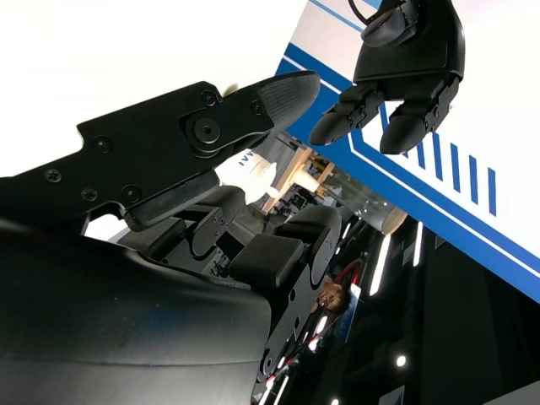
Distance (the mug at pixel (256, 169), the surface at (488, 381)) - 282.8 cm.
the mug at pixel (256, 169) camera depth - 62.5 cm.
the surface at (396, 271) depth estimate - 461.6 cm.
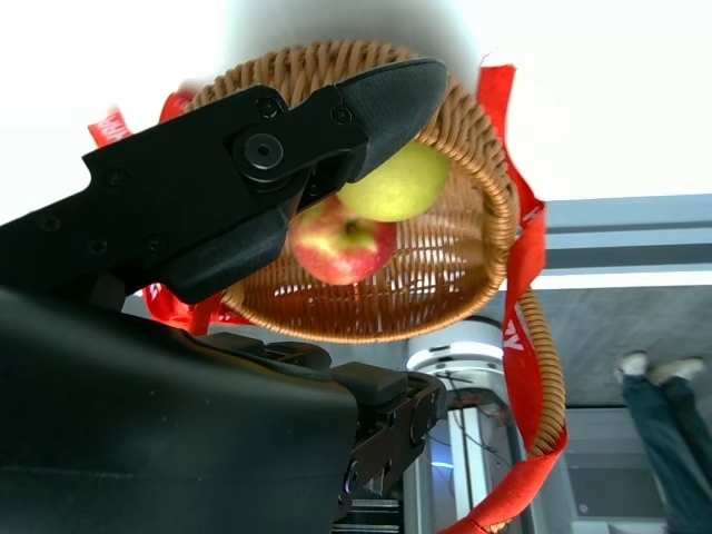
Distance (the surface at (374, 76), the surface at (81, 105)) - 24.6 cm.
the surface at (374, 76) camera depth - 9.7 cm.
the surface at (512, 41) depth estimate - 22.6 cm.
